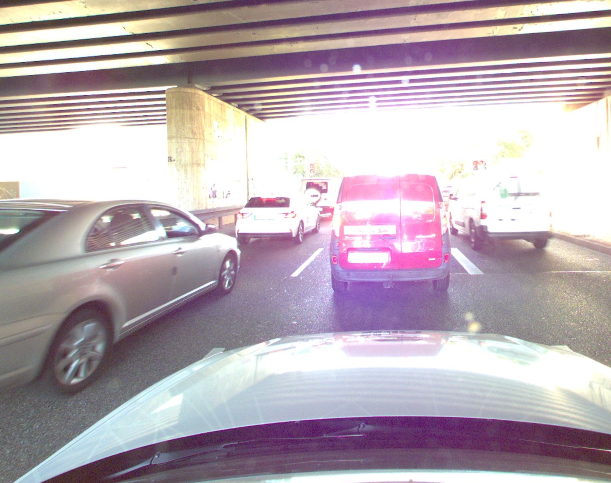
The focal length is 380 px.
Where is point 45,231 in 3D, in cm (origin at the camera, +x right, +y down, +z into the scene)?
(-188, -11, 330)

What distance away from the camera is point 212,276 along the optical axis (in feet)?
18.2

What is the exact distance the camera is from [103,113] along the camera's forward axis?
794 inches

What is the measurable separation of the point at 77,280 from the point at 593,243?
960cm

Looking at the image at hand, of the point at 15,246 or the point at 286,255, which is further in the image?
the point at 286,255

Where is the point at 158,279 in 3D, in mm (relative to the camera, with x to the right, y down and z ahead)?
(-1393, 338, 4237)

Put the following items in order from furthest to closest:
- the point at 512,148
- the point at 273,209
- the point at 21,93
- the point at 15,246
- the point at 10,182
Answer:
the point at 512,148, the point at 10,182, the point at 21,93, the point at 273,209, the point at 15,246

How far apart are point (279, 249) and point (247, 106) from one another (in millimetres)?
9735

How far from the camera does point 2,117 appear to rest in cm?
2084

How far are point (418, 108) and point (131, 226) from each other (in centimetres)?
1630

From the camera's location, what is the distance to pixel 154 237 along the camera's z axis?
14.7ft

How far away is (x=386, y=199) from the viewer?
16.6 ft

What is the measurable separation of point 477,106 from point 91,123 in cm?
2081

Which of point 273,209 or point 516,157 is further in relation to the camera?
point 516,157

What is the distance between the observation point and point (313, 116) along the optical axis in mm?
19285

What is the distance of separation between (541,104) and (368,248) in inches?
624

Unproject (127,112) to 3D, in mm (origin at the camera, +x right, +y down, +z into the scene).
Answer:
(-8340, -6279, 19731)

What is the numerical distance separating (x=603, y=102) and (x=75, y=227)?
1658 cm

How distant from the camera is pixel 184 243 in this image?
17.2 ft

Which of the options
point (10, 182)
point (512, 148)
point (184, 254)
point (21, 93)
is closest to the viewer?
point (184, 254)

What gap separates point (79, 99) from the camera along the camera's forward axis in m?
16.6

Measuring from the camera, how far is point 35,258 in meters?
3.12
